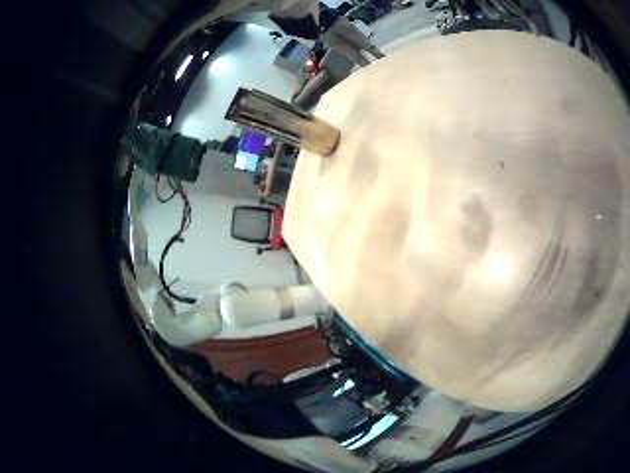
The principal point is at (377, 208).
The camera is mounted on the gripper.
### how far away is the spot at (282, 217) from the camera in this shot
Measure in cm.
155.5

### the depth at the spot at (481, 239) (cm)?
16.2

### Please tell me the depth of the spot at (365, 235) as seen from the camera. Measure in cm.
29.1

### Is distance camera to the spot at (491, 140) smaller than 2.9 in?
no

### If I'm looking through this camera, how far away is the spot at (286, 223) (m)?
0.630

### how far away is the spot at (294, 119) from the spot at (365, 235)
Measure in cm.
33.8

